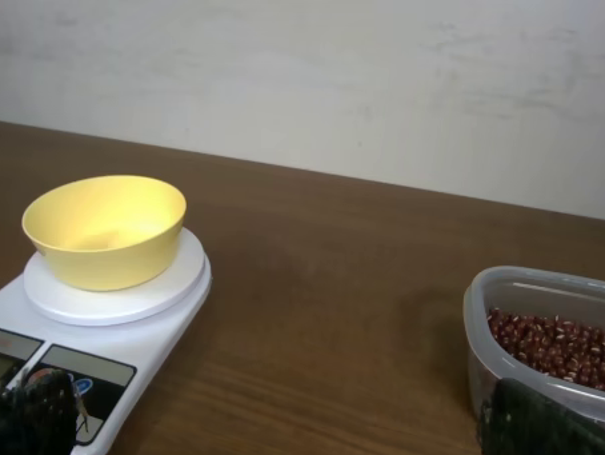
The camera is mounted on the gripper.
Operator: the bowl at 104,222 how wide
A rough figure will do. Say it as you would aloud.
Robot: Eleven centimetres
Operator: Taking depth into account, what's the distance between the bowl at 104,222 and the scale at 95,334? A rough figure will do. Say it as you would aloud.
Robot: Twelve centimetres
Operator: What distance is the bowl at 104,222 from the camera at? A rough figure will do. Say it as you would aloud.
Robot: Thirty-eight centimetres
